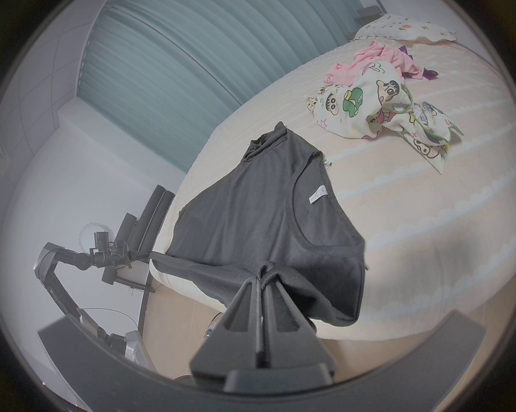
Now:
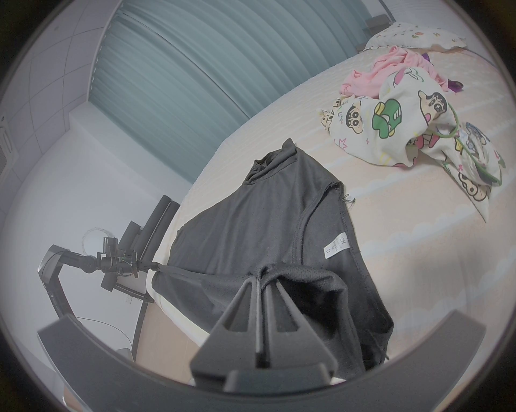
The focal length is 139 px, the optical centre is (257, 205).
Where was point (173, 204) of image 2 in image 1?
[167, 193]
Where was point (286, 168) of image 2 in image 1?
[278, 145]
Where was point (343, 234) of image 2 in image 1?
[323, 186]
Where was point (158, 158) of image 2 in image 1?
[150, 148]
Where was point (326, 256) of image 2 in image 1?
[311, 202]
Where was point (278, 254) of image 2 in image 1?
[274, 209]
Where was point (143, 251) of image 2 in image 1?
[142, 239]
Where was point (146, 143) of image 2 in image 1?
[137, 134]
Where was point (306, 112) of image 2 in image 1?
[295, 98]
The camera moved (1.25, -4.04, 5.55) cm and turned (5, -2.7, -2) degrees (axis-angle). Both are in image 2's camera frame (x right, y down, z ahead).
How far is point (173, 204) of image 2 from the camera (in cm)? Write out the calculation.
In image 1: (167, 193)
Lens distortion: too large to triangulate
Estimated depth: about 205.7 cm
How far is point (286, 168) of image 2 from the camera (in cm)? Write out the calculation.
In image 1: (278, 145)
Lens distortion: small
With the camera's turn undone = (278, 145) rotated by (-5, 2.7, 2) degrees = (286, 159)
Parallax in y = 159 - 168 = -9 px, too small to triangulate
Estimated depth: about 28.8 cm
